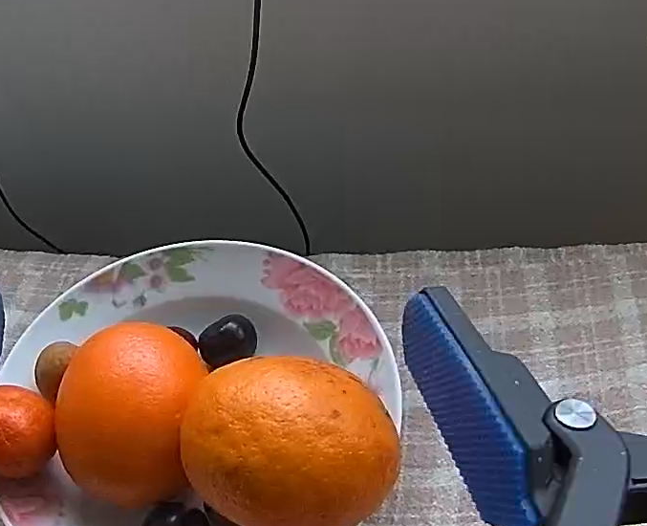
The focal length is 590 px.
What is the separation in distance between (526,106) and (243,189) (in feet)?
0.732

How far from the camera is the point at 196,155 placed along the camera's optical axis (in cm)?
43.1

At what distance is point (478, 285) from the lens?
0.987ft

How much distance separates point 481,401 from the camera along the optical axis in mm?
92

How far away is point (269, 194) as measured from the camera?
0.456 m

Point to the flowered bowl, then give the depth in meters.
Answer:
[295, 291], 0.276 meters

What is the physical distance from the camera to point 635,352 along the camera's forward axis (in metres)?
0.262

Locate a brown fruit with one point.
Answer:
(56,364)

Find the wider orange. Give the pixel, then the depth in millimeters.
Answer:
(291, 449), 162 millimeters

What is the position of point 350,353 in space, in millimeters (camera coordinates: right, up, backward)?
(12, -39, -254)

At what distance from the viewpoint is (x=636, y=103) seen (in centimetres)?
38.2

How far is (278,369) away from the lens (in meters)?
0.183

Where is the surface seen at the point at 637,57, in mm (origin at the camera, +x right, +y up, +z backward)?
(228, 126, -355)

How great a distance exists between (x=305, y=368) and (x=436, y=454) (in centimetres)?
9.7

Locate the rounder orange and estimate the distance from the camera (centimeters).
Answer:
(133, 415), 19.7 centimeters

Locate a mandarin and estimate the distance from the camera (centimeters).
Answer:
(10, 431), 19.7 centimeters

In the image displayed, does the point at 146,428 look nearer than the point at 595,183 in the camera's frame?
Yes

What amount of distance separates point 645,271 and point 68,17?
39.6 centimetres

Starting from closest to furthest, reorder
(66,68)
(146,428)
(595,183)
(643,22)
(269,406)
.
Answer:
(269,406)
(146,428)
(643,22)
(66,68)
(595,183)

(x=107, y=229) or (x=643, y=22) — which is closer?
(x=643, y=22)

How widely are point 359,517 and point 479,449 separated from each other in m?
0.099

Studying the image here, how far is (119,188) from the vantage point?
0.462m
